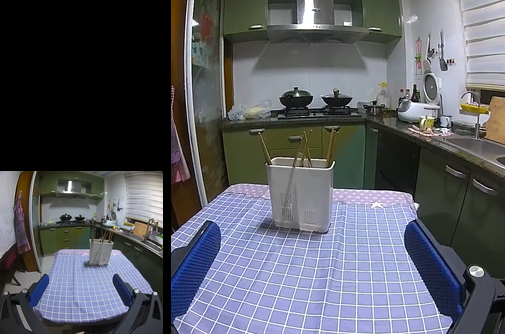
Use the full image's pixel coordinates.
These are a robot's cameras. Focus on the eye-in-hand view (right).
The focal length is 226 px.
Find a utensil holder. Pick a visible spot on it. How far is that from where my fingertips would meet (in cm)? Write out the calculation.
Where the fingertips would meet: pixel (311, 224), depth ≈ 12.9 cm
Utensil holder: pixel (300, 195), depth ≈ 48.9 cm
Forward = object depth - fingertip depth = 48.9 - 12.9 = 36.0 cm
Right of the fingertips ≈ -2.1 cm
Down from the fingertips ≈ 3.8 cm
Straight-line distance = √(forward² + right² + down²) = √(36.0² + (-2.1)² + 3.8²) = 36.3 cm
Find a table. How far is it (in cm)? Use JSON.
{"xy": [311, 286], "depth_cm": 35.0}
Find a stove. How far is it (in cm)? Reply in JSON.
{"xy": [317, 112], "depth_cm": 211.6}
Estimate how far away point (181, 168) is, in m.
1.368
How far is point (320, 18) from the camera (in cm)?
189.4
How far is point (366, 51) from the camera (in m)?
2.313
